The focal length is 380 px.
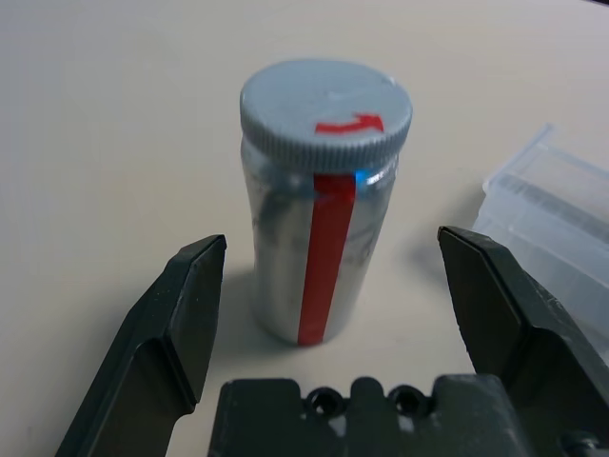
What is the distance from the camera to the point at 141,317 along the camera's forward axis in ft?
0.266

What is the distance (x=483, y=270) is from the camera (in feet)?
0.315

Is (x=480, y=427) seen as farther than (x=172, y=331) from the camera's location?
No

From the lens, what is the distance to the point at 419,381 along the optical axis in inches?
6.83

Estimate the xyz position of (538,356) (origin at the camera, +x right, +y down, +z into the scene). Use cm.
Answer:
(4.8, 2.6, 7.8)

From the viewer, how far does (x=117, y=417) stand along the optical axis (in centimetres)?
6.6

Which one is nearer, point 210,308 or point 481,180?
point 210,308

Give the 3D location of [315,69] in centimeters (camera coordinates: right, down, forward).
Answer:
(0.3, -5.2, 12.2)

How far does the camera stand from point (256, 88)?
0.112m

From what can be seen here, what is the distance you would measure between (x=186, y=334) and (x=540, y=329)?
0.249 feet

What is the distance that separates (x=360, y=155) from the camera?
0.337 ft

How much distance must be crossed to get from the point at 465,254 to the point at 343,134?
0.159 feet

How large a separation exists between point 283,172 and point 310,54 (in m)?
0.334

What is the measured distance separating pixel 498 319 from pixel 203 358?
0.239 ft

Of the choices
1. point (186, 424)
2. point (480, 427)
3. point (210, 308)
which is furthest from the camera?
point (186, 424)

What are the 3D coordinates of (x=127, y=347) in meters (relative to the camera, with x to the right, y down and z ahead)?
(-0.036, 0.024, 0.074)

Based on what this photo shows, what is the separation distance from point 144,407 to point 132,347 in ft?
0.041

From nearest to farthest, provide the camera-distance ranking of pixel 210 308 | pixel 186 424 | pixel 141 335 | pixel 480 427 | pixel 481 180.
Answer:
1. pixel 480 427
2. pixel 141 335
3. pixel 210 308
4. pixel 186 424
5. pixel 481 180

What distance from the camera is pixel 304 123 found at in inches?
4.07

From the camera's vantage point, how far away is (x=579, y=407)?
67mm

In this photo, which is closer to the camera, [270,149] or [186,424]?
[270,149]

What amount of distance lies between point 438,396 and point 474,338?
46 millimetres

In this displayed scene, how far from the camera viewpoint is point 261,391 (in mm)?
62
